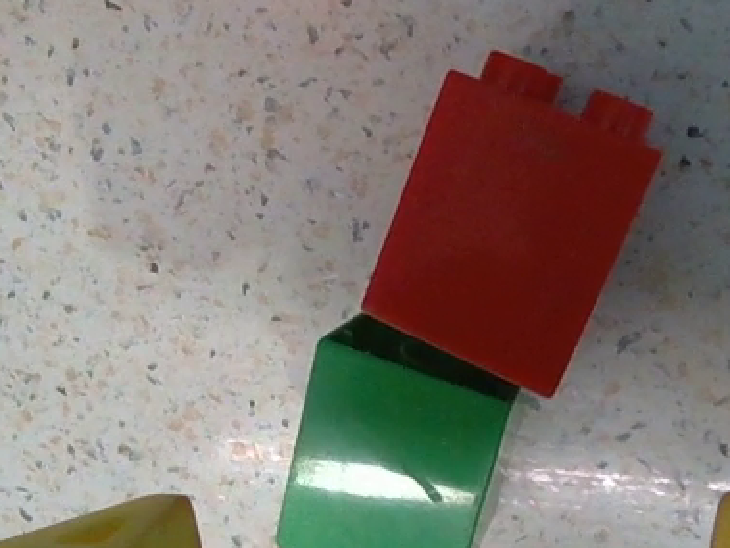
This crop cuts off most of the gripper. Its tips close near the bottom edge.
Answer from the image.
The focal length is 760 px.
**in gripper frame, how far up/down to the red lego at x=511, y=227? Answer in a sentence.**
The TCP, moving up or down in the gripper's frame to center on the red lego at x=511, y=227, needs to go 0.029 metres up.

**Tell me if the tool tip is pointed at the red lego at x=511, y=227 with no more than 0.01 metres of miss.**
no

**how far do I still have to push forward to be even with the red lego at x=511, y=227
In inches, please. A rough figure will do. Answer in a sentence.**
Projected onto the approach axis, the distance from the fingertips to the red lego at x=511, y=227 comes to 1 inch.

